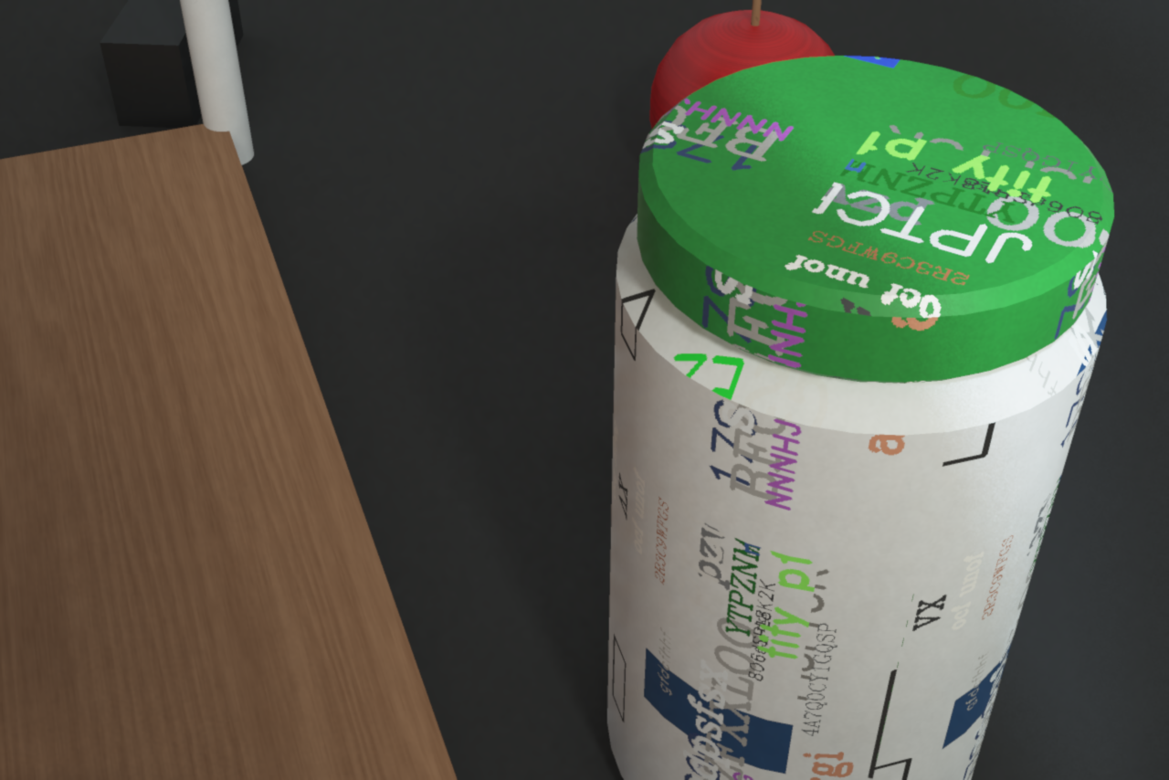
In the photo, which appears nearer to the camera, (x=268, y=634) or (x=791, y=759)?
(x=791, y=759)

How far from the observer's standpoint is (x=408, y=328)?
413 mm

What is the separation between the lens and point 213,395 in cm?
37.0

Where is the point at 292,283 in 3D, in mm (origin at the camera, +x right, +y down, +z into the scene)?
(-85, -31, 428)

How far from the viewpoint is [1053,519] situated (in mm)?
357

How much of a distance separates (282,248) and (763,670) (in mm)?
251

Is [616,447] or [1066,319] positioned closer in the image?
[1066,319]

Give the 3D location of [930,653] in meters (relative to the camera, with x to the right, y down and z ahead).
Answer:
(0.055, 0.042, 0.236)

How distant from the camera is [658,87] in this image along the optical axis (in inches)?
17.37

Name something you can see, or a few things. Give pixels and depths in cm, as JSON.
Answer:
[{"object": "jar", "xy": [840, 416], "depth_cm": 20.3}]

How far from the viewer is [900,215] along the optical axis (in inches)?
8.14

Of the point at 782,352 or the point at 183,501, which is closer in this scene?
the point at 782,352

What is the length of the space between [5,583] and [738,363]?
19.4cm

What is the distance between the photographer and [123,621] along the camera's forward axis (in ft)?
1.03

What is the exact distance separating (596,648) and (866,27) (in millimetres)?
312

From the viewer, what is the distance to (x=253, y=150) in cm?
48.1

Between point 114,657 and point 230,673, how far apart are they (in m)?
0.03

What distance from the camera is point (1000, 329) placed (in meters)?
0.20
